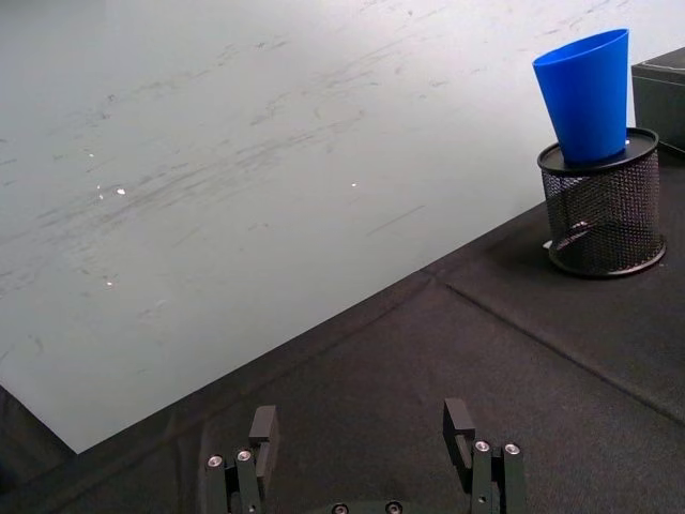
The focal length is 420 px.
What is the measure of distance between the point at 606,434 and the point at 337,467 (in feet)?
0.55

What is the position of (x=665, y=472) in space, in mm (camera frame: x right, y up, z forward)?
(160, -111, 209)

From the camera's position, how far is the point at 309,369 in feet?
1.28

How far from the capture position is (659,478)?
0.681 ft

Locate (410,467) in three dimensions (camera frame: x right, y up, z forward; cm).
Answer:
(4.2, -13.7, 26.5)

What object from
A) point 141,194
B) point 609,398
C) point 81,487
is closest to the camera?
point 609,398

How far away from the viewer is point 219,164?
634mm

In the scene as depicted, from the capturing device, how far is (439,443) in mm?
271

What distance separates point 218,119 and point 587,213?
49.6cm

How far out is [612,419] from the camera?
241 mm

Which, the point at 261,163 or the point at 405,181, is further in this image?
the point at 405,181

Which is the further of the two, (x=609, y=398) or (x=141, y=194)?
(x=141, y=194)

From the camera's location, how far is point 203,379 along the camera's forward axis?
0.74 m

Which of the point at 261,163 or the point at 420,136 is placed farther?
the point at 420,136

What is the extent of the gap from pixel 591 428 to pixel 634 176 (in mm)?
185

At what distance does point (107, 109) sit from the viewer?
569 mm

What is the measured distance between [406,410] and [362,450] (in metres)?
0.04

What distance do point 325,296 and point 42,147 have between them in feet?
1.56

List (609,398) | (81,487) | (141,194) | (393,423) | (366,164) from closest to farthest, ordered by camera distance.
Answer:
1. (609,398)
2. (393,423)
3. (81,487)
4. (141,194)
5. (366,164)

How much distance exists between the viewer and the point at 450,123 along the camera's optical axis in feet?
2.37

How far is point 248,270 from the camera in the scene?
0.70m

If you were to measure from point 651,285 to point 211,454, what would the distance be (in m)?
0.37

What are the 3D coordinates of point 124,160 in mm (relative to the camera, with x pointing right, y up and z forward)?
(-311, 128, 594)
